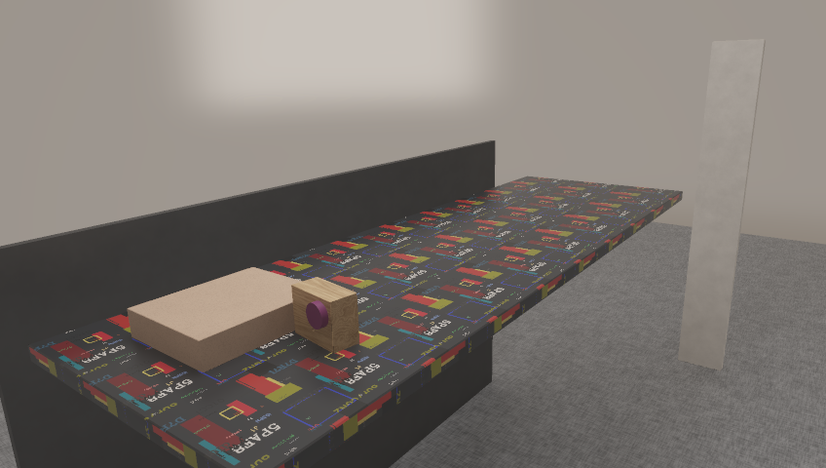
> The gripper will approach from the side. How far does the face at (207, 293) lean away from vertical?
90°
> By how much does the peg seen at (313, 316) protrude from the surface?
1 cm
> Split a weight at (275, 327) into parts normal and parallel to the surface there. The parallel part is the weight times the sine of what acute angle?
90°
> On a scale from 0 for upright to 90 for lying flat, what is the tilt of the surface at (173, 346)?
0°
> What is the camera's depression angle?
16°
